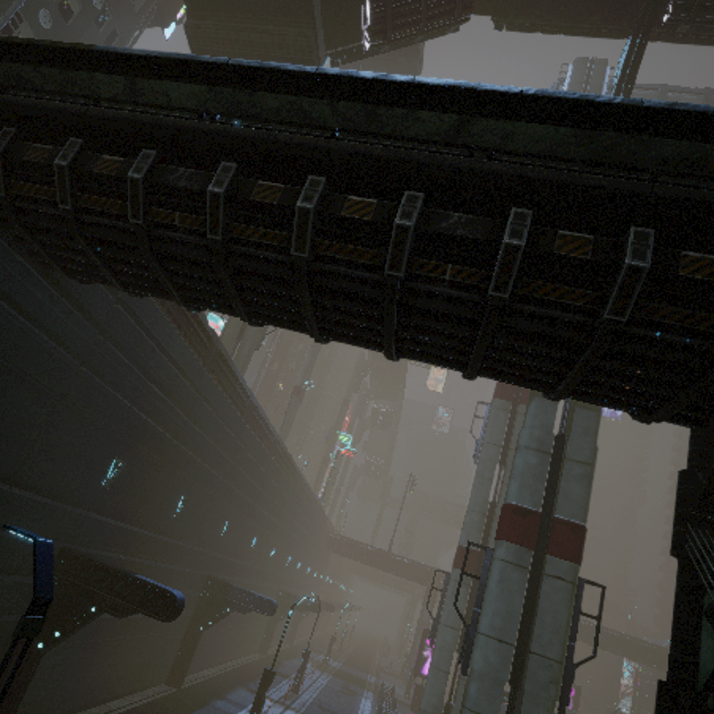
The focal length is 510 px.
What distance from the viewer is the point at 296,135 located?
23.8 ft

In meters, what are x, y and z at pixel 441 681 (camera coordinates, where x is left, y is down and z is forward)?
(-3.62, 14.24, 21.65)

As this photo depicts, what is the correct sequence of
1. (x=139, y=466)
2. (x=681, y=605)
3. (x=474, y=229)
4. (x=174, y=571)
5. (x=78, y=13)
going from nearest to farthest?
(x=474, y=229)
(x=681, y=605)
(x=139, y=466)
(x=174, y=571)
(x=78, y=13)

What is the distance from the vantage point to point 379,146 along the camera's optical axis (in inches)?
277

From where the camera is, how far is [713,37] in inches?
848

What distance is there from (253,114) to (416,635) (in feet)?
186

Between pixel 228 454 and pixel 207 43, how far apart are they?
18.1 m

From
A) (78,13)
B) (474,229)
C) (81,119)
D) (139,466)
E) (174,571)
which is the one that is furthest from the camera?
(78,13)

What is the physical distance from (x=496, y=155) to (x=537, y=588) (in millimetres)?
11423

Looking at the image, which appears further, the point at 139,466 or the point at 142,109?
the point at 139,466

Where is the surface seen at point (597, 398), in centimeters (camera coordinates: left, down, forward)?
(-358, 66, 801)

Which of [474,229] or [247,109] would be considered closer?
[474,229]

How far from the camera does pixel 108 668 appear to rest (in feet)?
53.6

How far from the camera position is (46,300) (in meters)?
10.2

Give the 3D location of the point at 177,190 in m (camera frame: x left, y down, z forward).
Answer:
(2.67, -2.43, 7.39)

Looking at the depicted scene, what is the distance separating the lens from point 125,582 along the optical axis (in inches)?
465

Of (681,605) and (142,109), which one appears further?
(142,109)

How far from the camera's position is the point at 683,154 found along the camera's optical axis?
21.1ft

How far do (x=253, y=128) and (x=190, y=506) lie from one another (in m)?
16.6

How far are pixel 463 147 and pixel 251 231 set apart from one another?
307 cm

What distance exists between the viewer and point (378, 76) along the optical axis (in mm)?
6516

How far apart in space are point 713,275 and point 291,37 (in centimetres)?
2053

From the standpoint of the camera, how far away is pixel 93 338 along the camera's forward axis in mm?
11902
